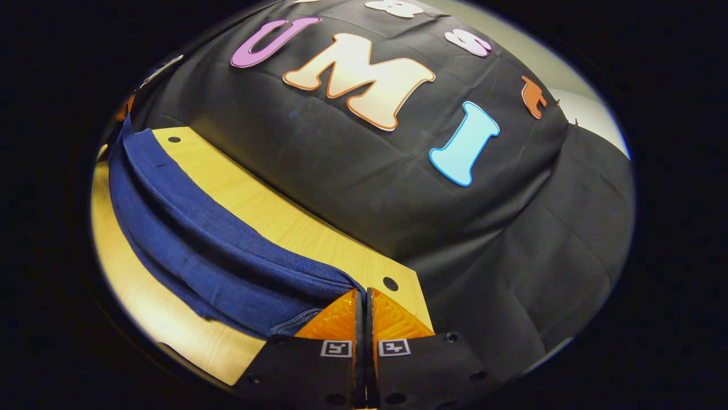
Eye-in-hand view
From where this photo was taken, how far away is pixel (292, 236)? Answer: Around 41.8 centimetres
Tell me the distance from the viewpoint to pixel (517, 231). Answer: Around 57.8 centimetres
Tell me if pixel (307, 244) is nearer to the camera than 100 centimetres. True or false? Answer: True
What's the distance from my viewpoint to pixel (489, 163)? Answer: Around 46.9 centimetres
Distance of pixel (434, 220) from the lens? Answer: Around 55.7 centimetres
Any idea how far pixel (480, 132) is from pixel (292, 236)? Answer: Around 63.7 centimetres
